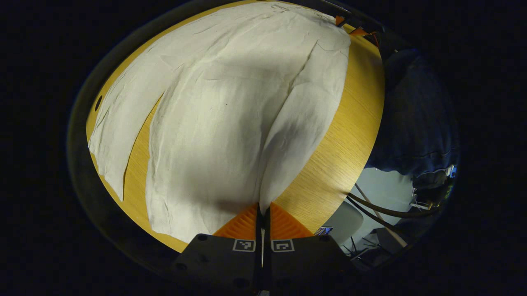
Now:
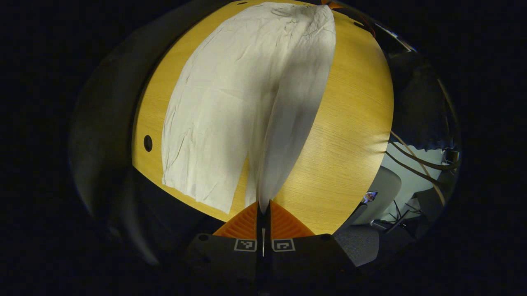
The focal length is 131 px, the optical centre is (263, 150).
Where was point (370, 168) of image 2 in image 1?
[331, 198]
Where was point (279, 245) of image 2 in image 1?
on the gripper
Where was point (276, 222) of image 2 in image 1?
on the gripper
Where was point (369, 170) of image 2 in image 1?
[329, 202]
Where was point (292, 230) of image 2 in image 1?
on the gripper
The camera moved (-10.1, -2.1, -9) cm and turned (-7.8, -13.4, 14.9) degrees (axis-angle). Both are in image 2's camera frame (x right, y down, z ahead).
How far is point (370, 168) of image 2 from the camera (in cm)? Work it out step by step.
In image 1: (331, 198)
Lens distortion: too large to triangulate
Depth ≈ 20.4 cm
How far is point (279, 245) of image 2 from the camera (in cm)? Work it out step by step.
In image 1: it moves with the camera, so can't triangulate
Depth ≈ 6.0 cm
